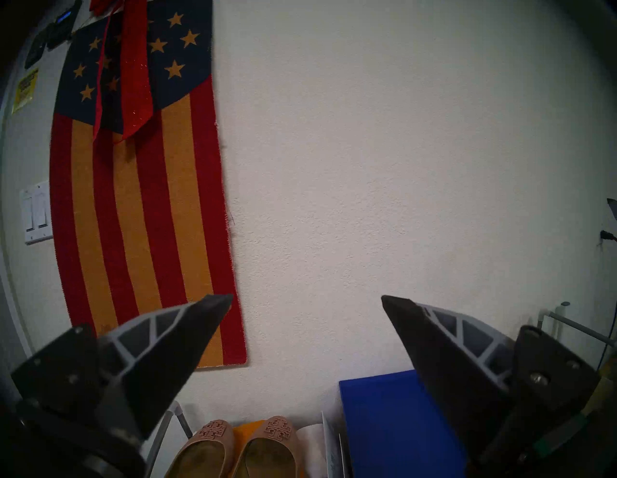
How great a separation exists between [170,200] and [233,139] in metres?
0.148

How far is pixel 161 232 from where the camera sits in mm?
379

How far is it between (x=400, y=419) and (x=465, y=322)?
442 mm

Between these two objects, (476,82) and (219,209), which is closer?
(219,209)

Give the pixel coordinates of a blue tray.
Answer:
[384,423]

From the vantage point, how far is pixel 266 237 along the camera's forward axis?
41.0 centimetres

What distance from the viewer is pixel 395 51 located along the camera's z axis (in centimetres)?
39.5

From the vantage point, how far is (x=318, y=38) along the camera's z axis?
0.376 metres

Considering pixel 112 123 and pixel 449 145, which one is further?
pixel 449 145

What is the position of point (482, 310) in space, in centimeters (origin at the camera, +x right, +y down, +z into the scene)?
(40.4, 16.8, 48.9)

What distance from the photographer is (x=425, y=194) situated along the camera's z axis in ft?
1.432

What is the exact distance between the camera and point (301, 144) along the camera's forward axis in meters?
0.397

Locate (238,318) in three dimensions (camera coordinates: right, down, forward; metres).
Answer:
(-0.123, 0.146, 0.411)

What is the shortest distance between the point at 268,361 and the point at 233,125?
436 millimetres

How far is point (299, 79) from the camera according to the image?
1.255 ft

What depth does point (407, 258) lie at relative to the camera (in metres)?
0.448

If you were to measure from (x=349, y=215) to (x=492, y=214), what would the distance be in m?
0.327

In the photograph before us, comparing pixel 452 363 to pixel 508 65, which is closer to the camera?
pixel 452 363
